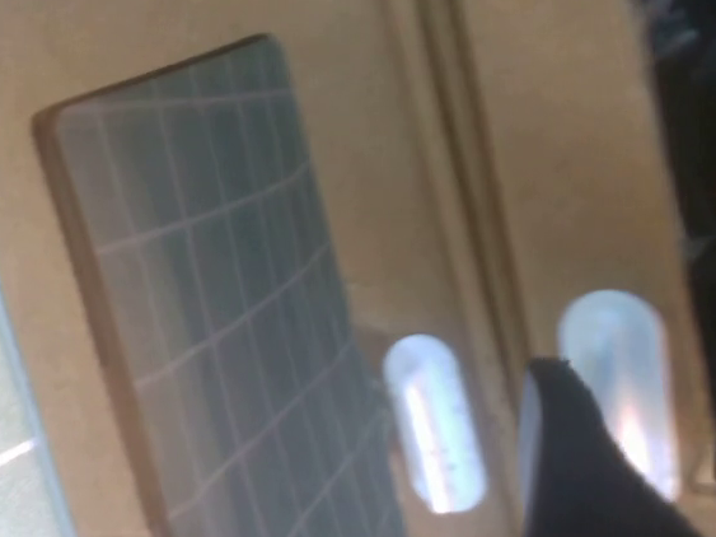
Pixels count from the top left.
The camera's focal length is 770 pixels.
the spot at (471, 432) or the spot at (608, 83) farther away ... The spot at (471, 432).
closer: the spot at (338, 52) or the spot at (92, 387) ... The spot at (338, 52).
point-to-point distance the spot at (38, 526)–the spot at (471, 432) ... 12.8cm.
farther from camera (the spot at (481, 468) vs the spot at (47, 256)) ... The spot at (47, 256).
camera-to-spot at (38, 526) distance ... 21.4cm.
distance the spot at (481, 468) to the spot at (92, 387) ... 10.4cm.
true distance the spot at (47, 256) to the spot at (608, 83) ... 14.3cm.
